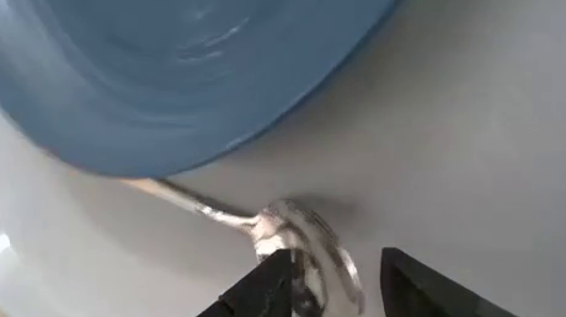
Question: If x were measured leftward from the right edge, which of the handle at (160,188) and the image centre would have the higher x, the centre or the object?
(a) the object (b) the centre
Answer: a

Question: Would moving the handle at (160,188) a bit to the left, as the camera sees it, bring it sideways closer to the spoon at (286,226)?
(a) yes (b) no
Answer: b

Question: If this image were displayed mirrored, would the part of the plate at (143,70) show up on the left or right half?
(a) right (b) left
Answer: a

